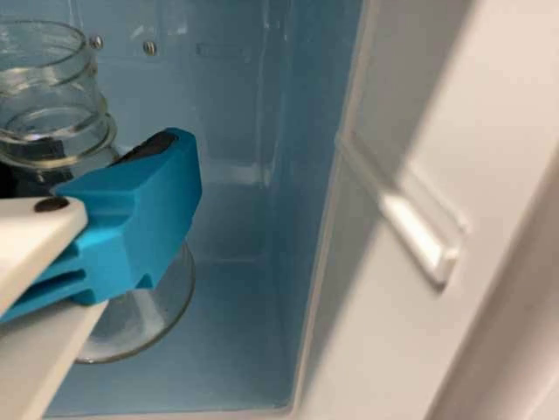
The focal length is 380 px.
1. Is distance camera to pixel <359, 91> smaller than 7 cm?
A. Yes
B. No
B
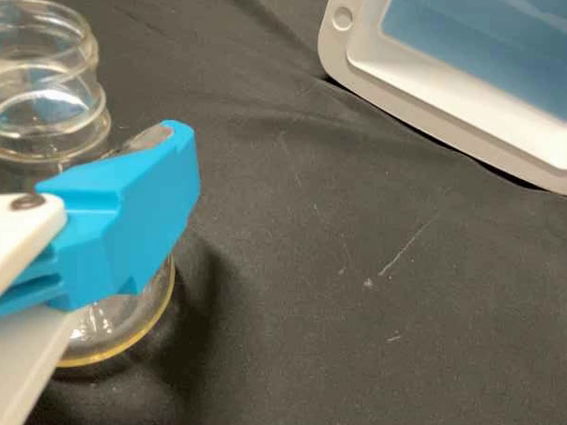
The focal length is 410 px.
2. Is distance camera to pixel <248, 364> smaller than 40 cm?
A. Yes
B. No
A
